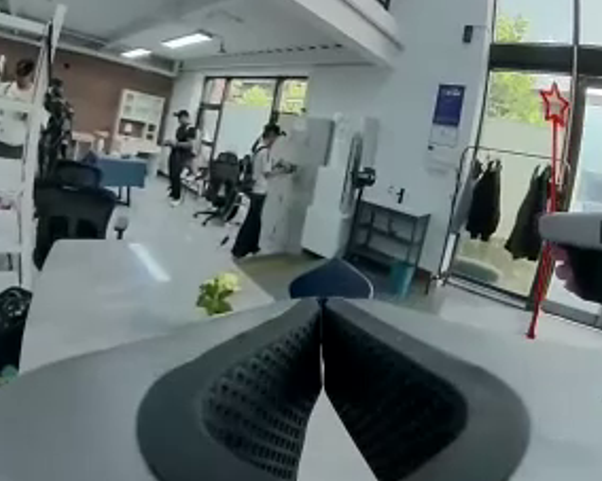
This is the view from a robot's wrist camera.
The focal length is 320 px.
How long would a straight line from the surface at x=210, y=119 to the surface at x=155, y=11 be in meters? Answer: Somewhere around 2.72 meters.
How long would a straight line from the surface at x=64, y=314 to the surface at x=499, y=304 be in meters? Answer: Somewhere around 4.13 meters.
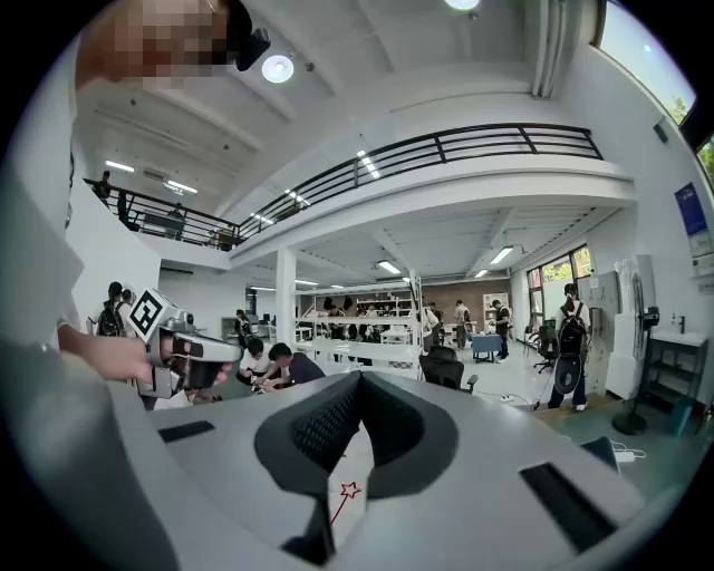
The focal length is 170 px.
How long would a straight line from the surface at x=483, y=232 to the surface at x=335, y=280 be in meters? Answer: Somewhere around 4.63 meters.
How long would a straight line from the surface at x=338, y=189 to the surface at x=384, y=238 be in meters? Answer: Somewhere around 1.31 meters.
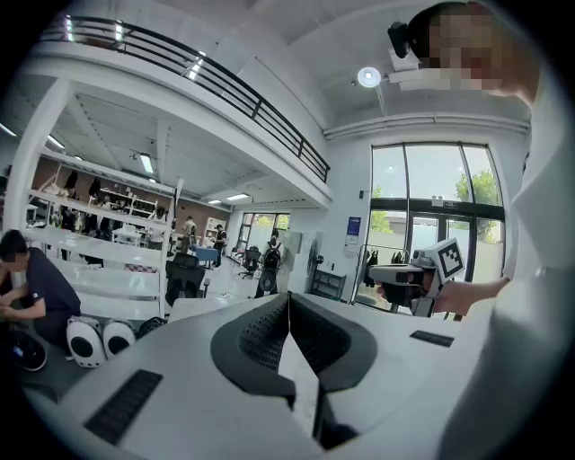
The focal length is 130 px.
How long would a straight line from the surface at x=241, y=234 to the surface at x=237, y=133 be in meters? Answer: Somewhere around 5.12 meters.
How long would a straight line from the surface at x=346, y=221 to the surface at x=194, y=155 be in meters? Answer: Somewhere around 4.28 meters.
